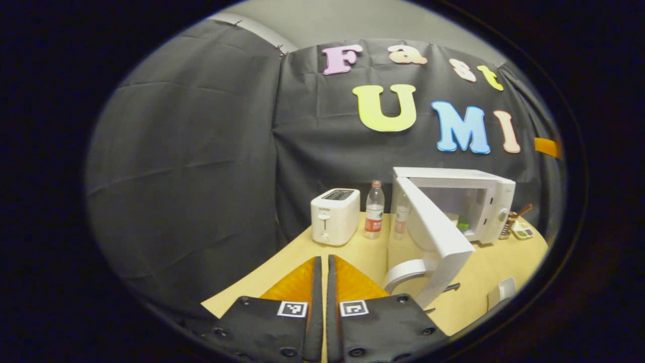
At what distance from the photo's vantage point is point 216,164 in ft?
1.949

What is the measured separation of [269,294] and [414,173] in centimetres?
51.7

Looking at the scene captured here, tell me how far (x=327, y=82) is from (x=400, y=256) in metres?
1.020

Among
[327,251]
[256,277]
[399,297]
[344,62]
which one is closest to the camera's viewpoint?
[399,297]

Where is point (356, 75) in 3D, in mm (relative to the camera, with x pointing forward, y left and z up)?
(745, -203, 741)

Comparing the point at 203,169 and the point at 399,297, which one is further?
the point at 203,169

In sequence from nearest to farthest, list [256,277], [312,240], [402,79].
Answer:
[256,277]
[312,240]
[402,79]

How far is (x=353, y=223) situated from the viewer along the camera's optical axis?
59.1 centimetres

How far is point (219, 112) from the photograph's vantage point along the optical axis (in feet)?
1.866

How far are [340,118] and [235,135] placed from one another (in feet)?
1.794

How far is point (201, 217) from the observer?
527 mm

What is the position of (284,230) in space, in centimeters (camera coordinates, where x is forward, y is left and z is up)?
(99.4, 24.7, -34.6)

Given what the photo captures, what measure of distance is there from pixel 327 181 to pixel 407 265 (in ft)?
2.369

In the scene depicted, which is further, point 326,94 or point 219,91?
point 326,94

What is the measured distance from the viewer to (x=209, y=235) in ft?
1.816

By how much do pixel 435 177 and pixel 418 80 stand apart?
738 millimetres

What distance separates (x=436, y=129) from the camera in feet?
2.087

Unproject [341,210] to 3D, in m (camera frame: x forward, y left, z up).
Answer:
(0.490, -0.058, -0.093)

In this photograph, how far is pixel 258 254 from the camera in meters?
0.771

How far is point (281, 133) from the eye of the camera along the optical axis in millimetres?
860

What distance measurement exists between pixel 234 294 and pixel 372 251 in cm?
44.5

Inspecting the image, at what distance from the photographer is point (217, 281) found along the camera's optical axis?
0.529m

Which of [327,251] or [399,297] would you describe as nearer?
[399,297]
